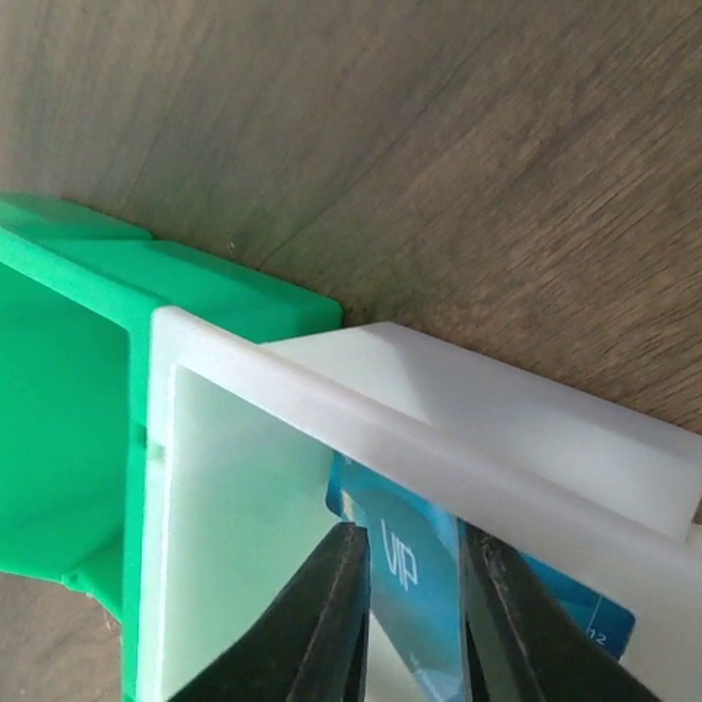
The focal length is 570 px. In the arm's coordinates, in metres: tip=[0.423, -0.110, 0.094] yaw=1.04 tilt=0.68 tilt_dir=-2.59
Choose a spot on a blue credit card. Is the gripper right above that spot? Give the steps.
Blue credit card: pixel (413, 534)
Spot straight below the gripper: (577, 444)
Offset right in the picture ~ -0.016 m
Offset up in the picture ~ -0.010 m
Picture right, in the arm's axes = (cos(yaw), sin(yaw)) = (cos(1.04), sin(1.04)) = (0.506, 0.862)
Picture up, in the arm's axes = (-sin(yaw), cos(yaw)) = (-0.862, 0.506)
Move = offset right * picture right + offset up * picture up = -0.016 * (0.506, 0.862) + (-0.010) * (-0.862, 0.506) = (0.001, -0.019) m
Goal = tip + move = (0.423, -0.110) + (0.001, -0.019) = (0.424, -0.129) m
Length of the move = sqrt(0.001**2 + (-0.019)**2) = 0.019 m
Lined up (within 0.02 m)? 0.019 < 0.02, so yes
